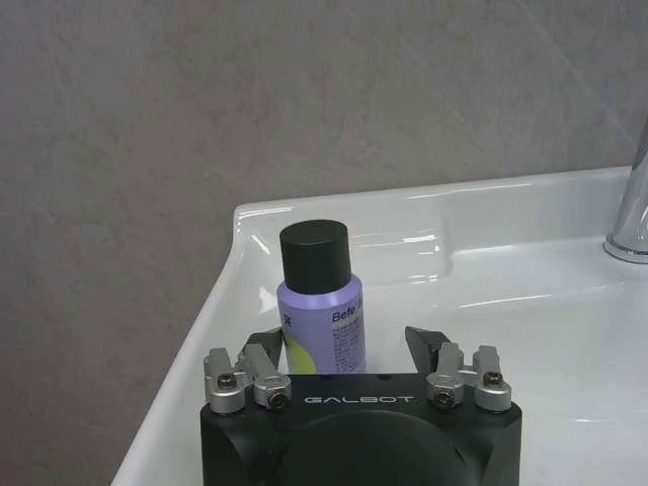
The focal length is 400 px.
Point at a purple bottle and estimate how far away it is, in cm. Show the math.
Pixel: (318, 293)
Endpoints: (279, 299), (361, 295)
Size in the image = √((361 - 279)² + (299 - 295)²) = 82 px
Actual size ≈ 4.2 cm
Distance from the camera = focal length · actual size / size in the image = 400 · 4.2 / 82 = 20.5 cm
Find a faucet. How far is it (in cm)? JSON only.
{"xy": [626, 243], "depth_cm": 38.3}
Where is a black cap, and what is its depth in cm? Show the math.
Pixel: (316, 243)
Endpoints: (282, 260), (348, 253)
Size in the image = √((348 - 282)² + (260 - 253)²) = 66 px
Actual size ≈ 3.3 cm
Distance from the camera = focal length · actual size / size in the image = 400 · 3.3 / 66 = 20.0 cm
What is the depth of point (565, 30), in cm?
37.2
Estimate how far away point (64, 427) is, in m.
0.586
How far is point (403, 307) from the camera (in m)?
0.355
